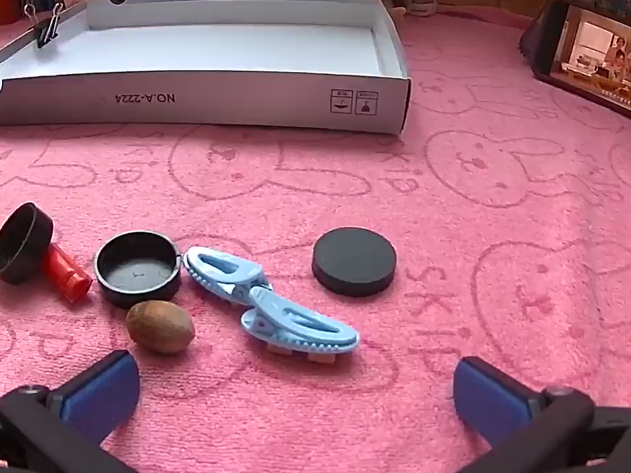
(1) Please report the distance between the lens and the brown nut at (159, 327).
a: 16 cm
b: 34 cm
Solution: a: 16 cm
(2) real length of the small blue hair clip at (274, 321)? Roughly is fine.
Solution: 3 cm
(3) Which is further off, the small blue hair clip at (274, 321) or the phone at (586, 53)?
a: the small blue hair clip
b: the phone
Solution: b: the phone
